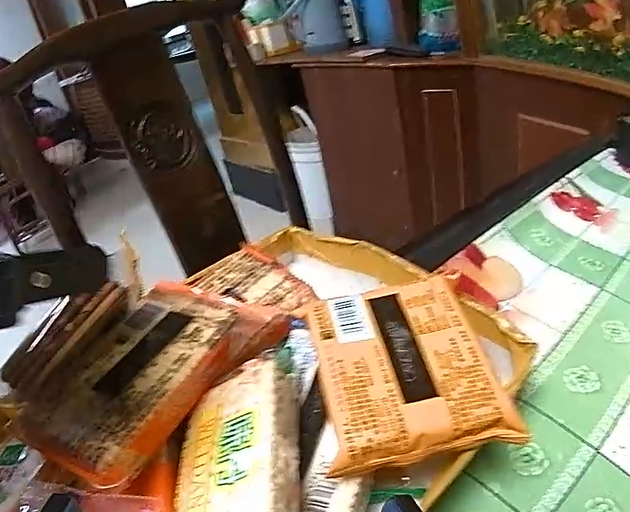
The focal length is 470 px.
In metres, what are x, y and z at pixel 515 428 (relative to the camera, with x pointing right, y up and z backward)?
(0.077, -0.059, -0.158)

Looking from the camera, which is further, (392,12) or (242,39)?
(392,12)

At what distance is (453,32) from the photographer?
128.4cm

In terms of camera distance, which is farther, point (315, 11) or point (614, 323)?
point (315, 11)

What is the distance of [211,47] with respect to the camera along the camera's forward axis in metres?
1.912

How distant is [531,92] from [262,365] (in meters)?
1.269

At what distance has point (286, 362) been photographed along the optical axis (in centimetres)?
19.6

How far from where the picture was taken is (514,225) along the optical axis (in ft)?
1.196

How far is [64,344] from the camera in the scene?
0.568ft

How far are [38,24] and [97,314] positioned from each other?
4.749 m

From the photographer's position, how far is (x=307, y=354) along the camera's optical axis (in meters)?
0.216

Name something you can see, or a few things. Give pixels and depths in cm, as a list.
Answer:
- gold tray (361,249): 27.8 cm
- orange packet (406,377): 17.4 cm
- green-labelled cracker pack (237,469): 14.8 cm

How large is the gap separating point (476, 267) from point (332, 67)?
1287mm

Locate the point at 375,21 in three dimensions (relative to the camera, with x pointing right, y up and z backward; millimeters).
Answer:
(226, 787, -1437)

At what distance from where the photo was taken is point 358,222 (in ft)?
5.781

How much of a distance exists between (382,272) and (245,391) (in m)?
0.122

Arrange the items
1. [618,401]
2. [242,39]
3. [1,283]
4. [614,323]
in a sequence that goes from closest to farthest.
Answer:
[1,283] → [618,401] → [614,323] → [242,39]

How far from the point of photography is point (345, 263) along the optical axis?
0.294 m
